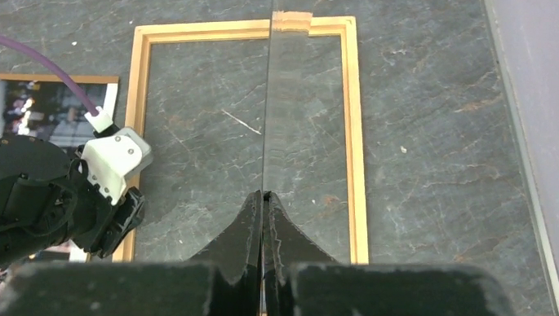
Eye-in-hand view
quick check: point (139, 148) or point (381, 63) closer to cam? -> point (139, 148)
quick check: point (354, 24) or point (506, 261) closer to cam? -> point (506, 261)
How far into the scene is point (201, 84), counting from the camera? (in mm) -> ~529 millimetres
